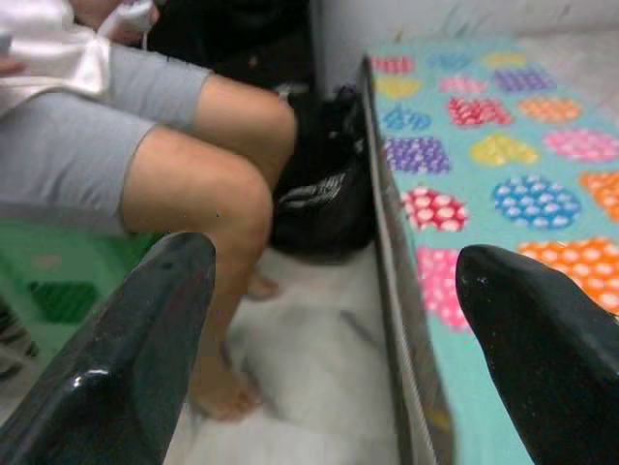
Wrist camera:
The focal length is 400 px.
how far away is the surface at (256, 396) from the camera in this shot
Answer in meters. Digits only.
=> 0.843
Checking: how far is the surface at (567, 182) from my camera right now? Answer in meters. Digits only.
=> 0.654
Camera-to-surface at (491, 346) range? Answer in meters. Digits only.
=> 0.086
